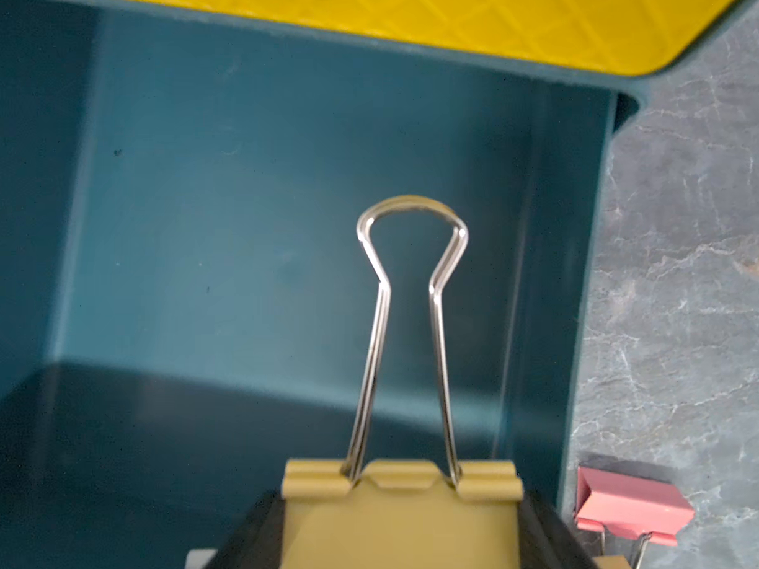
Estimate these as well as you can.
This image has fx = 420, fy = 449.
The pink clip closer than 86 mm to the fingertips?
A: Yes B: No
B
